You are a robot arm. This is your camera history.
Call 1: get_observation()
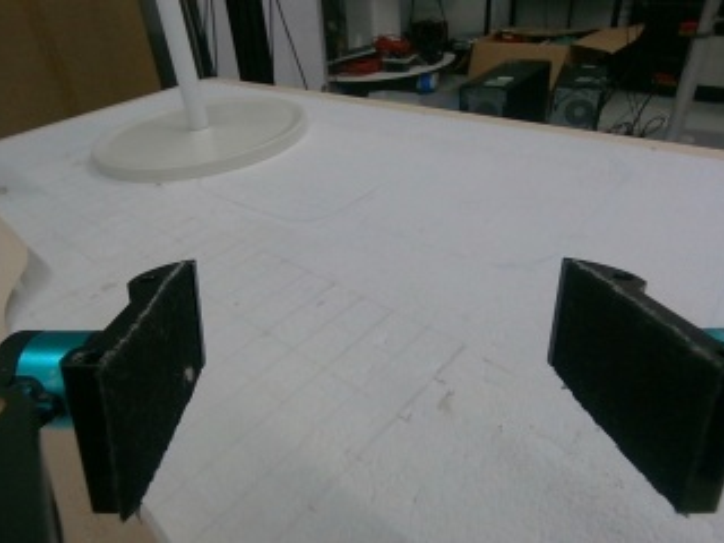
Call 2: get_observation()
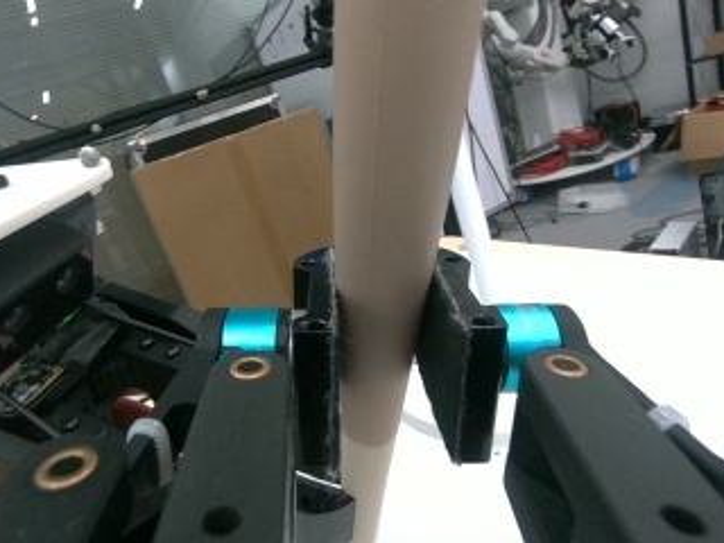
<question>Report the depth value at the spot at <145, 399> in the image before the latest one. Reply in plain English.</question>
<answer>0.08m or so.</answer>
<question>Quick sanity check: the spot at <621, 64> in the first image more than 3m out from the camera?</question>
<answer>Nope</answer>
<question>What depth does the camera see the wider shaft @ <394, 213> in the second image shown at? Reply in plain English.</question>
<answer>The depth is 0.08m.</answer>
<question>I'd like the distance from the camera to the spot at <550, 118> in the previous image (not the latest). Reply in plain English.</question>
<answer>Roughly 1.71m from the viewpoint.</answer>
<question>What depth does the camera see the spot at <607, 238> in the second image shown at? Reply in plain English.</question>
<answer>Around 2.12m.</answer>
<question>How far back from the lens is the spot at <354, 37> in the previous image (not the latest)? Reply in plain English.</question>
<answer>That's 3.12m.</answer>
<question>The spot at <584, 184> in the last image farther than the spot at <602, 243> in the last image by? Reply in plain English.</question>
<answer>Looks like 0.67m.</answer>
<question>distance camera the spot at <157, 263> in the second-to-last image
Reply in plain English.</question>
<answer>The camera is 0.29m from the spot at <157, 263> in the second-to-last image.</answer>
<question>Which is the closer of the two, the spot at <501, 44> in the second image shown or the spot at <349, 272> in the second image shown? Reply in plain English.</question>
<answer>The spot at <349, 272> in the second image shown, I think.</answer>
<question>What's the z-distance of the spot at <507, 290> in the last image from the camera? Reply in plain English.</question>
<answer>Its depth is about 0.51m.</answer>
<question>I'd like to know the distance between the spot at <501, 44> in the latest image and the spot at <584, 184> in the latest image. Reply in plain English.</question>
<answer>0.88m or so.</answer>
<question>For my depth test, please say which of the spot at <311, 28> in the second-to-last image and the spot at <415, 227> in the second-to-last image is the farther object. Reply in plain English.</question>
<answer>The spot at <311, 28> in the second-to-last image lies farther out.</answer>
